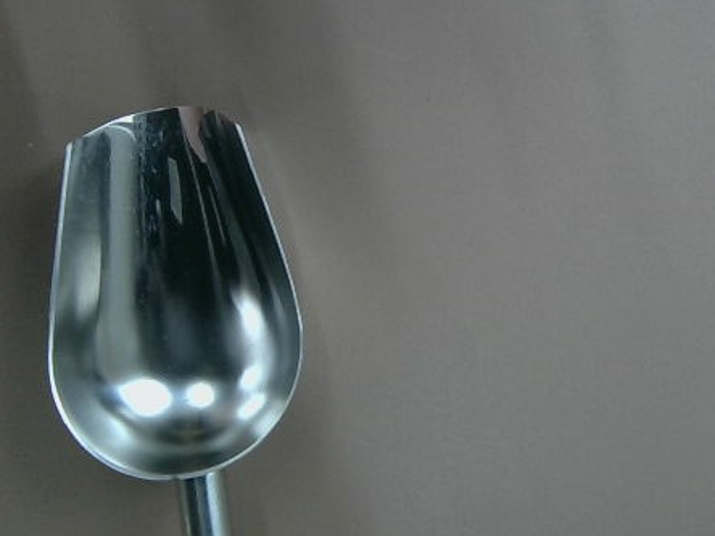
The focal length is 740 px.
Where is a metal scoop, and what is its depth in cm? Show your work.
Location: (177, 317)
Edges: (50, 349), (300, 349)
Apparent size = 300 - 50 = 250 px
Actual size ≈ 9.7 cm
Distance = focal length × actual size / apparent size = 740 × 9.7 / 250 = 28.7 cm
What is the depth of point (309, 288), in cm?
33.4
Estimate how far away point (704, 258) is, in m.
0.344
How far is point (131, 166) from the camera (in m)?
0.311
